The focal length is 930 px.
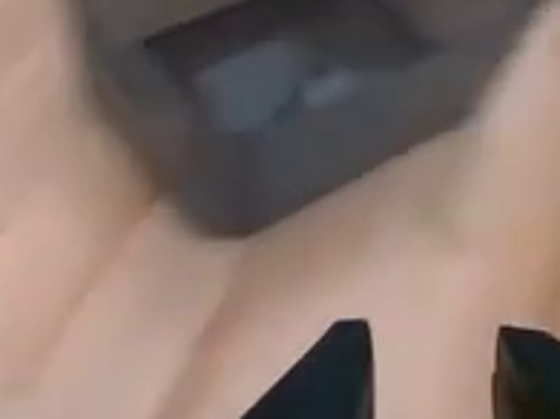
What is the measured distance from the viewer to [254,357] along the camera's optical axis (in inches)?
14.41

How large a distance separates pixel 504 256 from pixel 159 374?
160 millimetres

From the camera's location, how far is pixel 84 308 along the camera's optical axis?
14.48 inches

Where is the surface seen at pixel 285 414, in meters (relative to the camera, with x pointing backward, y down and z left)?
(-0.080, 0.017, -0.001)

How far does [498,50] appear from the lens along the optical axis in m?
0.410

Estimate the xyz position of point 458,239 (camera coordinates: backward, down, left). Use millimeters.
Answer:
(-412, 13, -80)

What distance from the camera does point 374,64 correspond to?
46.7 centimetres

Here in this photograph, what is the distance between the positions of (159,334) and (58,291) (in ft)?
0.140

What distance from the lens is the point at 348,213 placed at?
0.412m

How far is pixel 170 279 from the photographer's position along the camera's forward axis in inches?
14.99

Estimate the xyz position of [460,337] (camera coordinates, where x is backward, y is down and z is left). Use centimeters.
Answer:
(-38.4, 5.3, -7.6)

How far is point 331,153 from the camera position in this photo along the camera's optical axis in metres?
0.386

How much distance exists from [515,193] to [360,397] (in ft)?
1.187

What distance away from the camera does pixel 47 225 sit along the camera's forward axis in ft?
1.269

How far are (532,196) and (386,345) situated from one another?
11.3cm

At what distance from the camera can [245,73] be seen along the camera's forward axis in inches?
17.76
